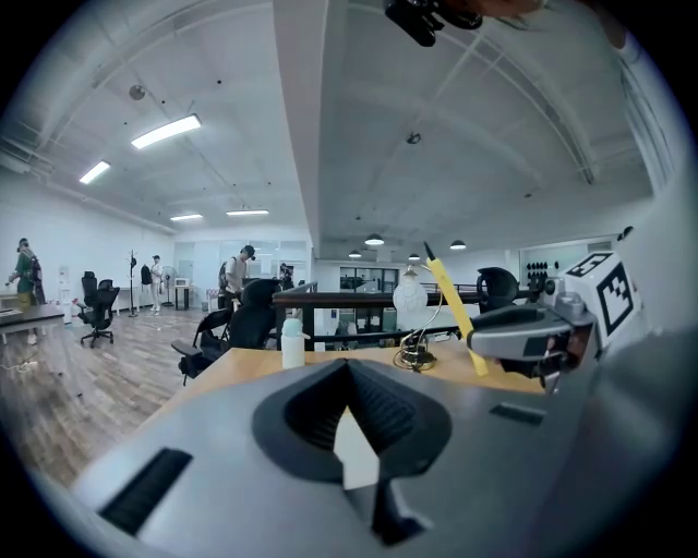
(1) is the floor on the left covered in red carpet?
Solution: no, it looks like wood planks.
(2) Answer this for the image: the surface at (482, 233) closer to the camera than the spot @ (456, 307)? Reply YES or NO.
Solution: NO
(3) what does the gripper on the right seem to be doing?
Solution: holding a yellow pen-like tool
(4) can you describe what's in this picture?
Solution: a fisheye view from a gripper over a wooden desk with a pale green-topped bottle, a small lamp and a yellow tool held by another gripper, in a big white office with a few people and black chairs.
